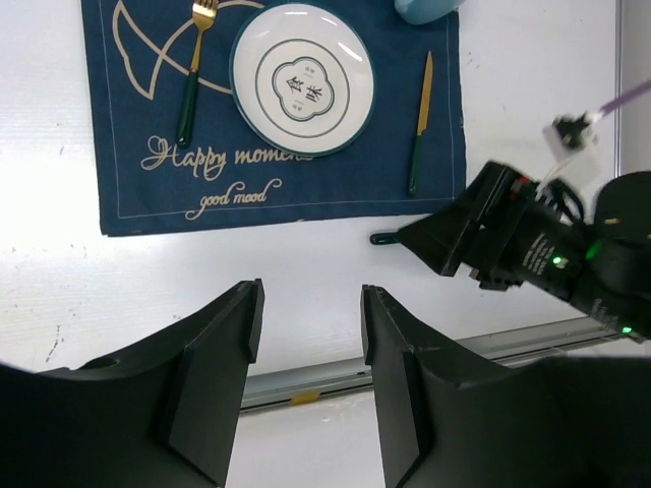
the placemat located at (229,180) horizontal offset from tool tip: 10.7 centimetres to the left
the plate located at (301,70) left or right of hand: Left
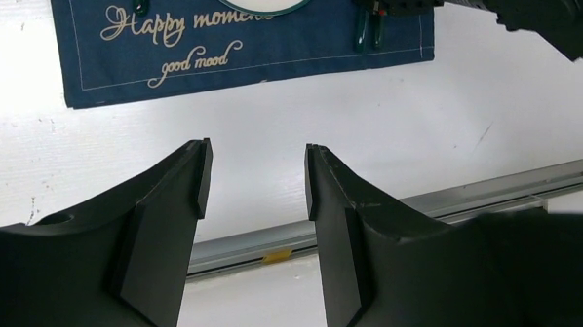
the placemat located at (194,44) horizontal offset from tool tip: 8.4 centimetres to the left
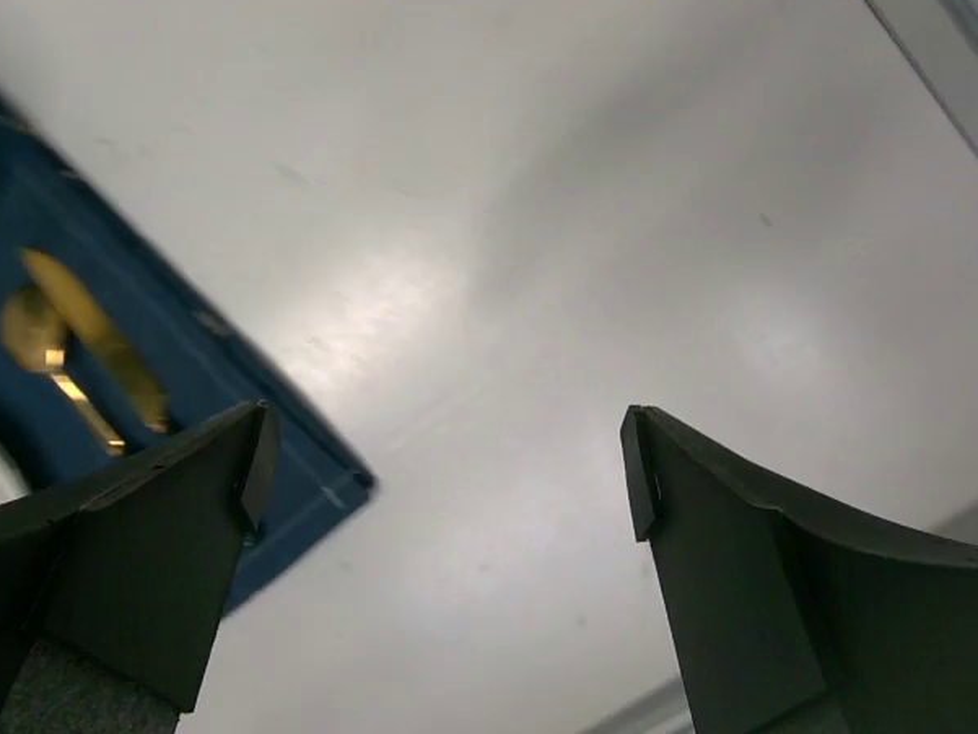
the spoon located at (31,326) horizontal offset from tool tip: 22.7 centimetres to the left
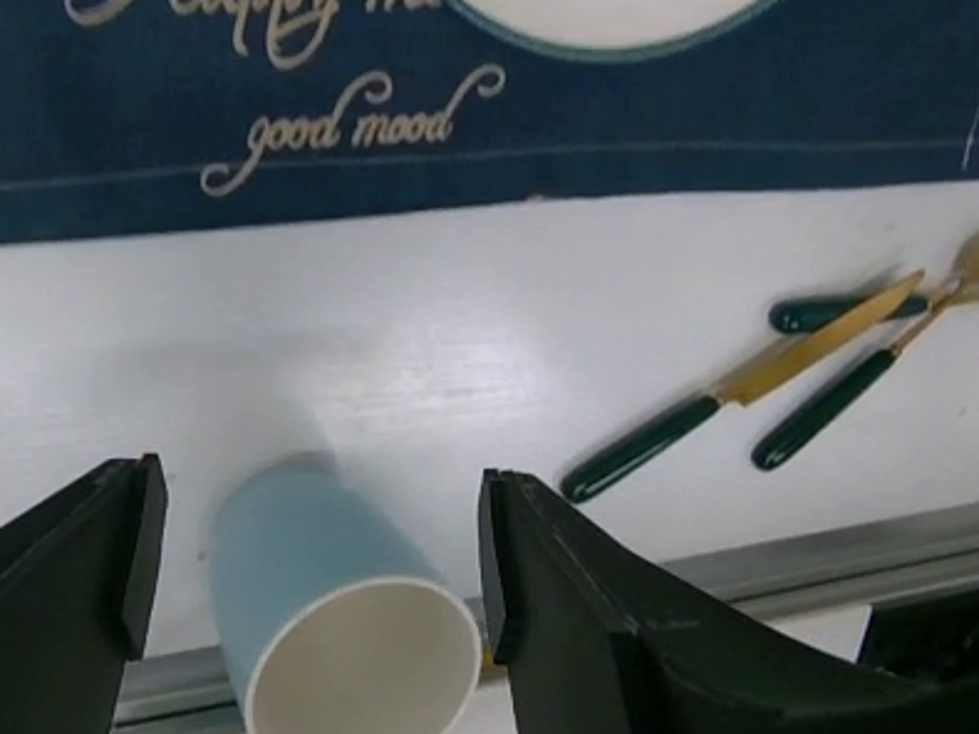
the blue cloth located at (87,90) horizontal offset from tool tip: 8.2 centimetres to the left
